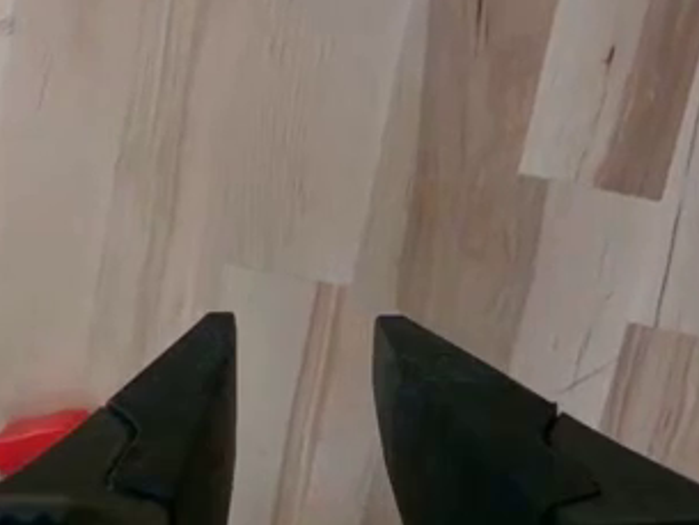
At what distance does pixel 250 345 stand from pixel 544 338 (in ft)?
0.323

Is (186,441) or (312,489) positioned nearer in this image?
(186,441)

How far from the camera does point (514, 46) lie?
242 millimetres

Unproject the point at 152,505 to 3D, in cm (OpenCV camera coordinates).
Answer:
(-1.5, 1.9, 5.7)

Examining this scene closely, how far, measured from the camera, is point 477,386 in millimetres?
85

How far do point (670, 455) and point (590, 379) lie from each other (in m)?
0.036

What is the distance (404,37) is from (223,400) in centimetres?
18.4

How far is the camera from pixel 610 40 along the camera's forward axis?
24.1 cm

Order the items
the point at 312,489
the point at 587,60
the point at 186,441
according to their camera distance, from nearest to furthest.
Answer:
the point at 186,441 → the point at 587,60 → the point at 312,489

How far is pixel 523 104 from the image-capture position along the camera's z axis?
9.65 inches

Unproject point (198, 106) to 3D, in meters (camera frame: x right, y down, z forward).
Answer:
(-0.052, -0.053, 0.248)

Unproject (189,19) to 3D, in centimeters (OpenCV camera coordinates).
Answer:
(-5.4, -8.2, 24.3)

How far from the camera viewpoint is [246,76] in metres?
0.246

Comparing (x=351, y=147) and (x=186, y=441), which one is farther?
(x=351, y=147)

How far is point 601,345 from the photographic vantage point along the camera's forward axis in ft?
0.845

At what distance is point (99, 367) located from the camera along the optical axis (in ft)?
0.869

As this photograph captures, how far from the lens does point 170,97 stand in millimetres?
248

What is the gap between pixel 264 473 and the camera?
26.9cm

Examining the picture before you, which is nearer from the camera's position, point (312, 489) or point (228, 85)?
point (228, 85)

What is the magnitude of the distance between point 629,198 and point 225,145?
13.1cm

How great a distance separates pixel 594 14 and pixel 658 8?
1.9 cm

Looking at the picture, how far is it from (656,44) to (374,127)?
0.291 feet

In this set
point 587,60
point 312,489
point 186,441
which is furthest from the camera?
point 312,489
